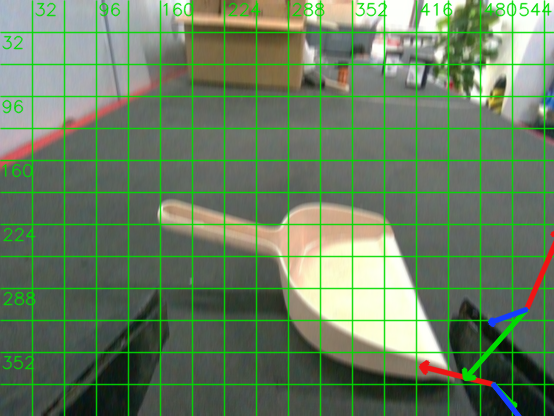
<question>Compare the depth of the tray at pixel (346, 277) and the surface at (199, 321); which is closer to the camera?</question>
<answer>the surface at (199, 321)</answer>
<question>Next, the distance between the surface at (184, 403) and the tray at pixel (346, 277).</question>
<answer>0.220 metres</answer>
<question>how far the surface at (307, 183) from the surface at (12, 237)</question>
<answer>0.468 metres</answer>
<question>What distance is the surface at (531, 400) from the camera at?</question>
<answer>0.072 metres</answer>
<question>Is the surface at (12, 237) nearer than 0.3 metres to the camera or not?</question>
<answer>no</answer>
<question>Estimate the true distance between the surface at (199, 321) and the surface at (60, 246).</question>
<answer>0.241 metres</answer>
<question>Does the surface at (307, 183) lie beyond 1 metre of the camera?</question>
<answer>no</answer>
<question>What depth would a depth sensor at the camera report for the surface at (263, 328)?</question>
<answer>0.348 metres</answer>
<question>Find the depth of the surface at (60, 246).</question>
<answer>0.458 metres</answer>
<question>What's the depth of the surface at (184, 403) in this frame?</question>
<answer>0.278 metres</answer>
